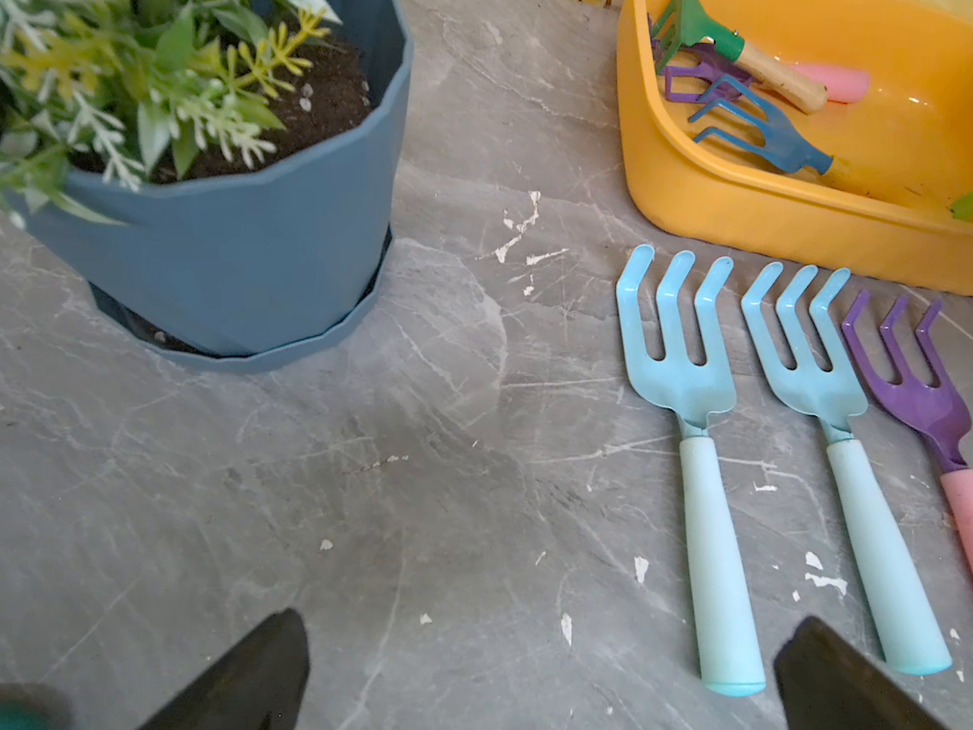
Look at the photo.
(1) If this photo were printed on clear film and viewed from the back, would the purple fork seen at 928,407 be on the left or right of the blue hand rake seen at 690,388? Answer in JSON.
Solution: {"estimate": "left"}
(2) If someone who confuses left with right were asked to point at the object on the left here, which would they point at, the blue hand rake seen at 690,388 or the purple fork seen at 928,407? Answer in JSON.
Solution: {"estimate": "the purple fork"}
